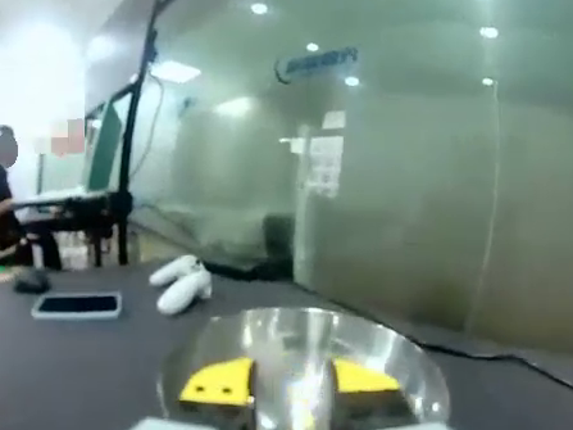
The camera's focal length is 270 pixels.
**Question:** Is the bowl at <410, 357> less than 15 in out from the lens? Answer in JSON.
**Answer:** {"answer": true}

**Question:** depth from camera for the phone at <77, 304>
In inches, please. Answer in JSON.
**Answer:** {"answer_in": 13.2}

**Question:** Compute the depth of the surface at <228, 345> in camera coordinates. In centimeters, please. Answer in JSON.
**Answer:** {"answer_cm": 19.8}

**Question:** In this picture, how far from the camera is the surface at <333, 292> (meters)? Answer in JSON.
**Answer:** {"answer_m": 0.611}

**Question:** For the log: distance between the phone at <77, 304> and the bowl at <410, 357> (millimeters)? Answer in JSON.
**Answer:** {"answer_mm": 480}

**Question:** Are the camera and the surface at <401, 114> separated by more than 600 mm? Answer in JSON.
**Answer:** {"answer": false}

